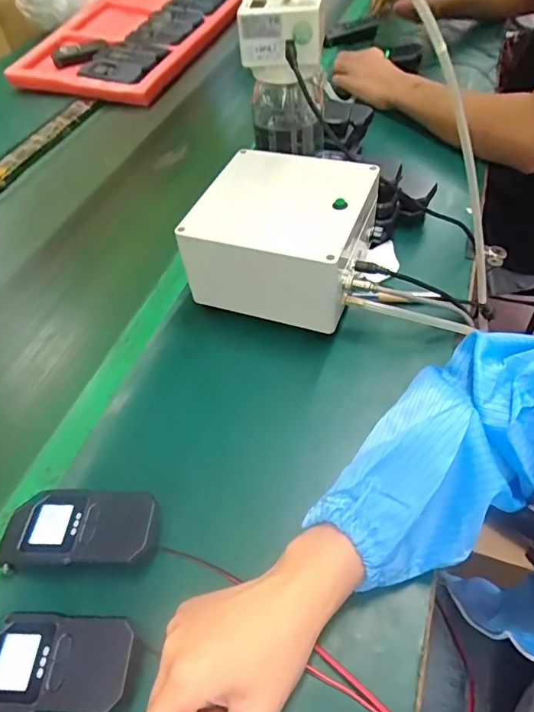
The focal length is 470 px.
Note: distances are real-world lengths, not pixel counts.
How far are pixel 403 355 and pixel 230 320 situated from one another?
0.181 metres

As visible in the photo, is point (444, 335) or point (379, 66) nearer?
point (444, 335)

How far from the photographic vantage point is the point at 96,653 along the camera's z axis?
0.982ft

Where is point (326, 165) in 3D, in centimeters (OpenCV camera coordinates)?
(6.1, -19.4, 48.5)

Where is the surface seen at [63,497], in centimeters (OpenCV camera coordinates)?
(-16.2, 11.3, 37.3)

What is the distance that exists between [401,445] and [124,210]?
66.6 centimetres

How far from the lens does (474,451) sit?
0.997 ft

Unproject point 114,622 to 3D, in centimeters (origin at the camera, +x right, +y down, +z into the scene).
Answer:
(-10.2, 17.8, 31.1)

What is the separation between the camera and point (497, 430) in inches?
12.68

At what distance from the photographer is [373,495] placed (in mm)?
314

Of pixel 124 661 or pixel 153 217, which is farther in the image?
pixel 153 217

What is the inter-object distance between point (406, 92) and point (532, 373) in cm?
55.4

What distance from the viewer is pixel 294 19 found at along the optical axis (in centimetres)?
45.5

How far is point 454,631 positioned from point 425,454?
0.885ft

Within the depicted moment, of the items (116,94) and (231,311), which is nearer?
(231,311)

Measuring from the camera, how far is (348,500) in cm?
31.7

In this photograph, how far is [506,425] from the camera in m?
0.319

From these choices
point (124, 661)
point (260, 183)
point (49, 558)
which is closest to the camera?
point (124, 661)

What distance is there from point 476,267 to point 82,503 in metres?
0.472

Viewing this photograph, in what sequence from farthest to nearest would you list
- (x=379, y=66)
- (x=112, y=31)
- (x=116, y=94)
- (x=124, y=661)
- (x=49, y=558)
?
(x=112, y=31) > (x=116, y=94) > (x=379, y=66) > (x=49, y=558) > (x=124, y=661)

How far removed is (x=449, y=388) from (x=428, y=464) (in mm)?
64

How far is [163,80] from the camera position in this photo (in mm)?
857

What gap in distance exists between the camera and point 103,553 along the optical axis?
1.117 ft
